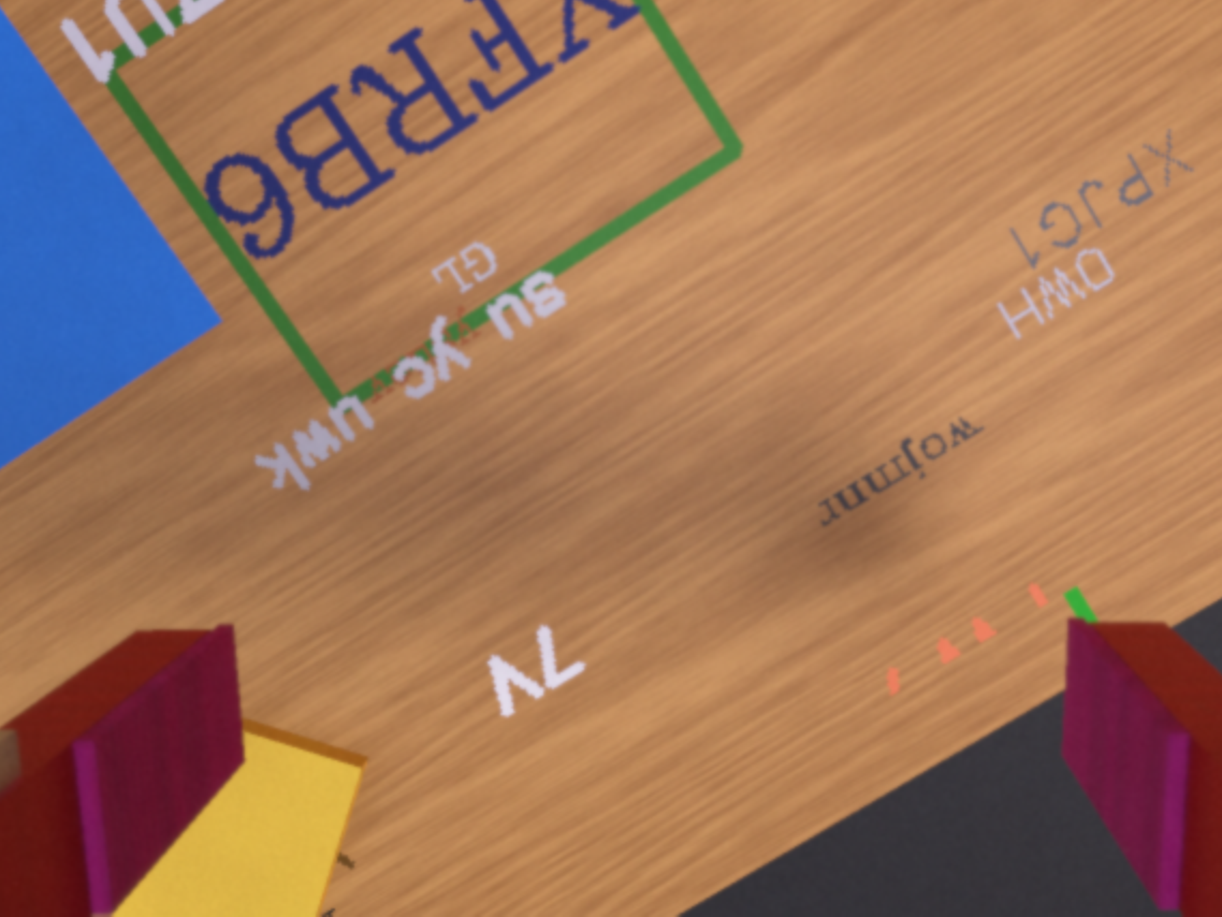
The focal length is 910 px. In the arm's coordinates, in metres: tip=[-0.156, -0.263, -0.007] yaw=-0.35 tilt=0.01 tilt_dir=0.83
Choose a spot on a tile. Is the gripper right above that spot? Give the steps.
Tile: at (260, 836)
Where the gripper would land: (669, 562)
Offset right in the image ≈ -0.076 m
Offset up in the image ≈ -0.050 m
Image right, in the arm's axes = (cos(yaw), sin(yaw)) = (cos(-0.35), sin(-0.35)) = (0.939, -0.343)
Image up, in the arm's axes = (-sin(yaw), cos(yaw)) = (0.343, 0.939)
Move = offset right × image right + offset up × image up = -0.076 × (0.939, -0.343) + (-0.050) × (0.343, 0.939) = (-0.089, -0.021) m
Target = tip + move = (-0.156, -0.263) + (-0.089, -0.021) = (-0.245, -0.284) m
Length of the move = √((-0.089)² + (-0.021)²) = 0.091 m
Lined up (within 0.02 m)? 0.091 ≥ 0.02, so no
